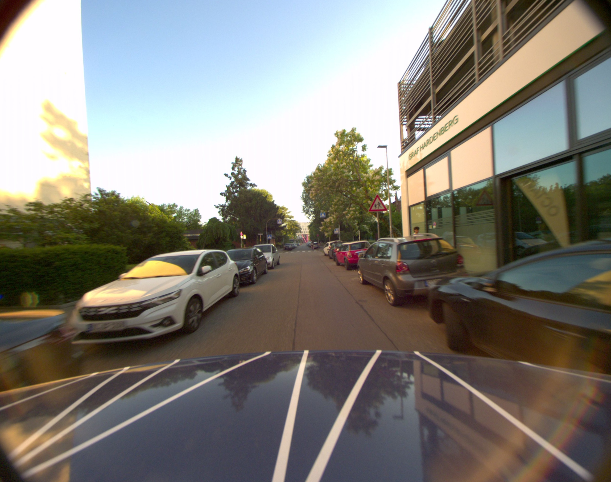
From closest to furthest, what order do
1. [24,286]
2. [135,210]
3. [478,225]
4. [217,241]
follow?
[24,286], [135,210], [217,241], [478,225]

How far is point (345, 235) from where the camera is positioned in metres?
40.5

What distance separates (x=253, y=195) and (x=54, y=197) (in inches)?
1310

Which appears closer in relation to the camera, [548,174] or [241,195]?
[548,174]

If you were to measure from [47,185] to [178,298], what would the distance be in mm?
15694

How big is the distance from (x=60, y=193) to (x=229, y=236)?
22.6m

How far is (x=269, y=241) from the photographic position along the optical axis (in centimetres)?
4841

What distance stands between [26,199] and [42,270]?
1002 cm

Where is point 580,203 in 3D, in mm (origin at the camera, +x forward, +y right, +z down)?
(4246, 5416, -781)

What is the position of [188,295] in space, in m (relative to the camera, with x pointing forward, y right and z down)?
(3.92, -2.16, 0.96)

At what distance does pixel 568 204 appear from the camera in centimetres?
465

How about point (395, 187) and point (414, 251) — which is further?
point (395, 187)

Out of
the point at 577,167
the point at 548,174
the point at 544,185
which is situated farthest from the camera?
the point at 544,185

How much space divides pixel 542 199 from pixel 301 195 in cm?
4605

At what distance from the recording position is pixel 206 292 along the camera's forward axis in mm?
4646

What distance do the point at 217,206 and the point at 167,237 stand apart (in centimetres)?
3554

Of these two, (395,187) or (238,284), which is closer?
(238,284)

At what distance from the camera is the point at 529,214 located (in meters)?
40.3

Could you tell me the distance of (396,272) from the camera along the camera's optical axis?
4501 mm

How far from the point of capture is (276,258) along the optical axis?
14.5m

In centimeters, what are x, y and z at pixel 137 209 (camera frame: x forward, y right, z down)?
(1038, -820, -165)

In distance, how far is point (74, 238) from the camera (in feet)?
25.6

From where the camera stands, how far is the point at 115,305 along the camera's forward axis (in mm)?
3352
